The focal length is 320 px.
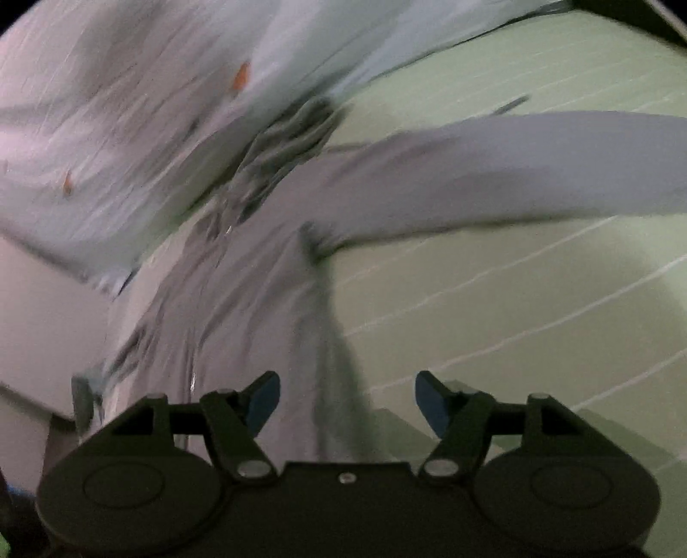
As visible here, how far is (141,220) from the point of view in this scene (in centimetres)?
59.9

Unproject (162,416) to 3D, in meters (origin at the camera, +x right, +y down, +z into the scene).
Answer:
(-0.052, 0.033, 0.073)

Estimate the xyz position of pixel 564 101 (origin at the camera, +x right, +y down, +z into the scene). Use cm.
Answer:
(20.5, -18.6, 21.2)

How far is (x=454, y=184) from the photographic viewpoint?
0.238m

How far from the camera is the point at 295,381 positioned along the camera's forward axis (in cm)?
21.3

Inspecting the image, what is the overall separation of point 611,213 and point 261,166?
406mm

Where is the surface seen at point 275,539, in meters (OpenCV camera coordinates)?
(-0.012, 0.038, 0.038)

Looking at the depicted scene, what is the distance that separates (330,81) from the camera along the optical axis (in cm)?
44.8

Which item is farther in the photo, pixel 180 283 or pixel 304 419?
pixel 180 283

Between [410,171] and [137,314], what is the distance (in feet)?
1.935

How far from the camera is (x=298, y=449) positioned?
0.598 ft

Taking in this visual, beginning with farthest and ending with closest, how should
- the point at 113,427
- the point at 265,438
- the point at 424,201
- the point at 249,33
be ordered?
the point at 249,33 → the point at 424,201 → the point at 265,438 → the point at 113,427

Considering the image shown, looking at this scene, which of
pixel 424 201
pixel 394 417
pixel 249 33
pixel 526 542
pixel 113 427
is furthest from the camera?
pixel 249 33

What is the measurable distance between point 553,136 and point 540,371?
0.196 metres

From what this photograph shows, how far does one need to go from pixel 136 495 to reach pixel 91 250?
882mm

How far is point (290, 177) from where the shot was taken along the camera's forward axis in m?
0.385

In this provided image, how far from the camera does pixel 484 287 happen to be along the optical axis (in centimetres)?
18.2

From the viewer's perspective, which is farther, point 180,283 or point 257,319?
point 180,283

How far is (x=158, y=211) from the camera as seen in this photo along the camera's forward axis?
59.0 centimetres

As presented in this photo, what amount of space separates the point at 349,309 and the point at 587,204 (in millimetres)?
187

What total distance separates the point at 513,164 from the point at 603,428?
197mm

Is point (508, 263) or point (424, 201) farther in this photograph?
point (424, 201)

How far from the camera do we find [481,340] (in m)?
0.167
